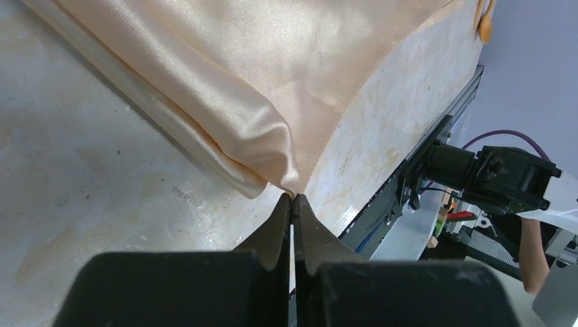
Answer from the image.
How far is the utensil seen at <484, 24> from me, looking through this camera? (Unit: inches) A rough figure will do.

18 in

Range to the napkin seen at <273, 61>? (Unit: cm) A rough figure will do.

15 cm

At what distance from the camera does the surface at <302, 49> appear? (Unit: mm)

164 mm

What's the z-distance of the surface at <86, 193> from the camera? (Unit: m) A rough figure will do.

0.10 m

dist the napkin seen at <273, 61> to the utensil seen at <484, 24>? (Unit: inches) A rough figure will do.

18 in

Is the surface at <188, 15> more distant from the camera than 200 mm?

no

